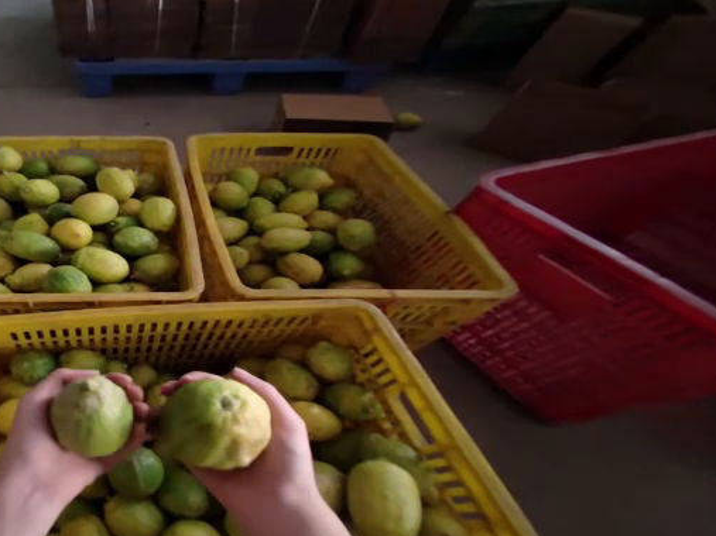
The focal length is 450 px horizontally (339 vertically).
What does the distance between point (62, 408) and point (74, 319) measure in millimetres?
274

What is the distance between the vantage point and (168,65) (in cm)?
135.3

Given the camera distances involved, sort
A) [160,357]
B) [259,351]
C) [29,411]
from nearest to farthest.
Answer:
[29,411] < [160,357] < [259,351]

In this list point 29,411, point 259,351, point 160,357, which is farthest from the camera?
point 259,351

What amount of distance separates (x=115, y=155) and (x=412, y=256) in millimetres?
565

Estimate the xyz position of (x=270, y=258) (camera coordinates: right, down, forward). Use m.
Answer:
(-0.134, -0.024, 0.849)

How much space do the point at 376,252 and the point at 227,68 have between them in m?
1.000

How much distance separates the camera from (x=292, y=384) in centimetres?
57.5

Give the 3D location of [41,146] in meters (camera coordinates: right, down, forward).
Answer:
(-0.501, -0.303, 0.676)

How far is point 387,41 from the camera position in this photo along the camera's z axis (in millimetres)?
1717

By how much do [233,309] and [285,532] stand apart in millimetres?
328

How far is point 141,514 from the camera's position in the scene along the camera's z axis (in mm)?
408

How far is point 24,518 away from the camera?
19.0cm

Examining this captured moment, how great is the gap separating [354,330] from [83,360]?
0.341 m

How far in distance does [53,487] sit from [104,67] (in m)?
1.571

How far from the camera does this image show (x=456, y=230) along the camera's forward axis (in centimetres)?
81.2

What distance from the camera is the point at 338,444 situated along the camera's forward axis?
1.890 ft

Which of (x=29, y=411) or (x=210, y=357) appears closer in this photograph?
(x=29, y=411)

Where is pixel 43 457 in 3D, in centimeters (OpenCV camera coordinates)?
(-16.5, 15.2, 21.3)

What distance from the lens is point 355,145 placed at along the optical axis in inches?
37.82

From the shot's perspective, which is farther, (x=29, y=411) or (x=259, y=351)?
(x=259, y=351)

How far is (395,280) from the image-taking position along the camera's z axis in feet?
3.080
